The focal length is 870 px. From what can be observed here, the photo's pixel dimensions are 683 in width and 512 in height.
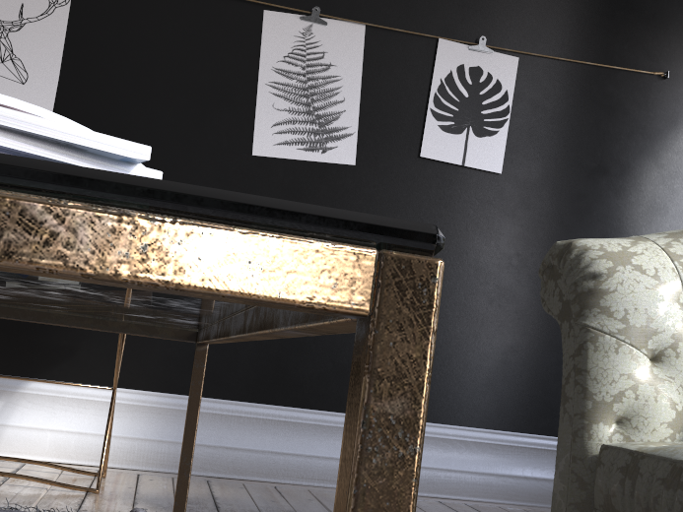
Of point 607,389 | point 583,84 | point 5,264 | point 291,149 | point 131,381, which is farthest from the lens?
point 583,84

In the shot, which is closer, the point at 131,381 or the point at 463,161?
the point at 131,381

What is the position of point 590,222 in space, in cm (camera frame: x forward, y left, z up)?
(418, -120, 16)

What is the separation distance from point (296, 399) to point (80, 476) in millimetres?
968

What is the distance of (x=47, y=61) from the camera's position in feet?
12.3

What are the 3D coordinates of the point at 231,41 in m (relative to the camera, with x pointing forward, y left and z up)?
(3.92, 0.48, 0.94)

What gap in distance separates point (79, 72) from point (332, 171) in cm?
115

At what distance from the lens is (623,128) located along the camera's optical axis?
4272mm

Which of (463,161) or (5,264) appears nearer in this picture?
(5,264)

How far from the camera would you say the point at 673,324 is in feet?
7.04

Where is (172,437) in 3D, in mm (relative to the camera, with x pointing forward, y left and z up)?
(3670, 711, -767)

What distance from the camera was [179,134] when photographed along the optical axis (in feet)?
12.6

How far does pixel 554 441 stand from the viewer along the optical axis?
159 inches

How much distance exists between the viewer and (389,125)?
403 cm

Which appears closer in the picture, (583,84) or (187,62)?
(187,62)

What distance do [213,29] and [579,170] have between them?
182cm

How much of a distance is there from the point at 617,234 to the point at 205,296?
4.15m

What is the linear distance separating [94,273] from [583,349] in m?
1.98

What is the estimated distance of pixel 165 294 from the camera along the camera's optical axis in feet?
2.29

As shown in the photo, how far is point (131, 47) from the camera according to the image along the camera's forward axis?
3827 mm

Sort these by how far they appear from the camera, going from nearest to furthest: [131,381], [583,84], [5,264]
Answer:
[5,264], [131,381], [583,84]

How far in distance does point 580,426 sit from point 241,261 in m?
1.93

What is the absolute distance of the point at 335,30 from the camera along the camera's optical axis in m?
4.02
